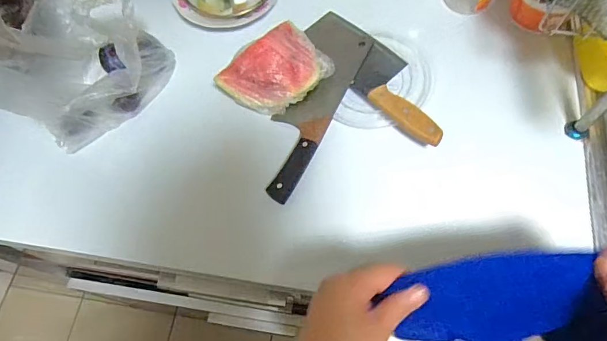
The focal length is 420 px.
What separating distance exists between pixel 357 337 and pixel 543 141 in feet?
1.434

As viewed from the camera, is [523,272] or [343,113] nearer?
[523,272]

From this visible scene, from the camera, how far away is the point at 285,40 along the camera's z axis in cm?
57.1

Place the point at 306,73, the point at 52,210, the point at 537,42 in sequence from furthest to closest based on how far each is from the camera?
the point at 52,210 > the point at 537,42 > the point at 306,73

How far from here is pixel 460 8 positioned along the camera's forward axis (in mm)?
671

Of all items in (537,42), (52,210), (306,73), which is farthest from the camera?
(52,210)

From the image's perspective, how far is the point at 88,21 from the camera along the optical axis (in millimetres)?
509

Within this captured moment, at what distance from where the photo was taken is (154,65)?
0.607m

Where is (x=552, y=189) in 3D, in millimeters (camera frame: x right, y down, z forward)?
(335, 25, 560)

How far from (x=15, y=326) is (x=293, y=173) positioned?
1.215m

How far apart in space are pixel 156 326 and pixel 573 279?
1.179 meters

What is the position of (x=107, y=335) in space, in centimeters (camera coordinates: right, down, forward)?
(-59.1, 49.8, 125.7)

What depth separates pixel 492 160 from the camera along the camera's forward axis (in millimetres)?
594

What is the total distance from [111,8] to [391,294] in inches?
19.34

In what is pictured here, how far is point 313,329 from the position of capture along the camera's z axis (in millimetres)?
324

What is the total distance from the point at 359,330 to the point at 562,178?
0.407m

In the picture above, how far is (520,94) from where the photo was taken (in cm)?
61.5

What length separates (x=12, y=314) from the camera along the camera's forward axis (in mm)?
1277

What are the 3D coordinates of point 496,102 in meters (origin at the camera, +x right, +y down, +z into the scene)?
(0.288, -0.102, 0.620)

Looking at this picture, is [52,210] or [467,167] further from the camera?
[52,210]

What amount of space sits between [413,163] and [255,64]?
0.261 meters

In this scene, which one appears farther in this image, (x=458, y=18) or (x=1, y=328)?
(x=1, y=328)

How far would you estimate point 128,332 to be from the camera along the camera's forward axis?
1.254 m
